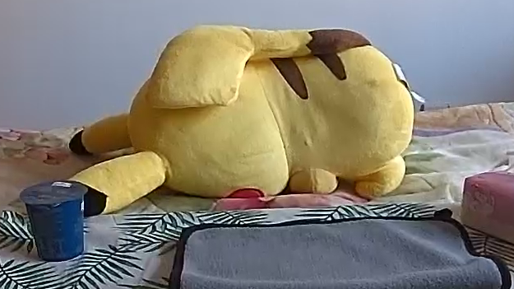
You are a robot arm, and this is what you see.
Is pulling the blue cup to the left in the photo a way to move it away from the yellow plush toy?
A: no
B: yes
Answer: B
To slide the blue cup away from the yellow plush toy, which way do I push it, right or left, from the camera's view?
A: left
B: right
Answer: A
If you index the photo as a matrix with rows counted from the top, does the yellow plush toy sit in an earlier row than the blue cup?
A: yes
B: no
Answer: A
